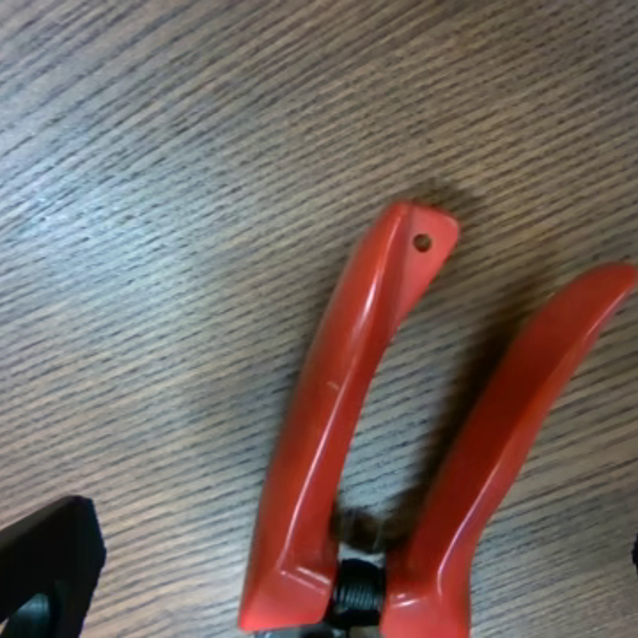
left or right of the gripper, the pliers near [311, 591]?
left

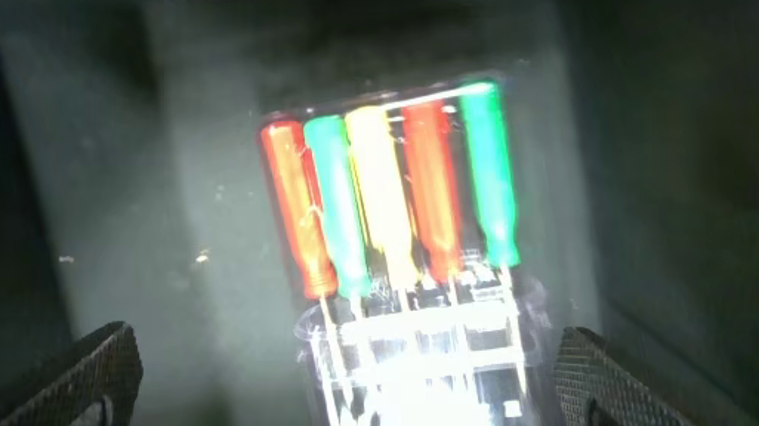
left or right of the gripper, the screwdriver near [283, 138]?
left

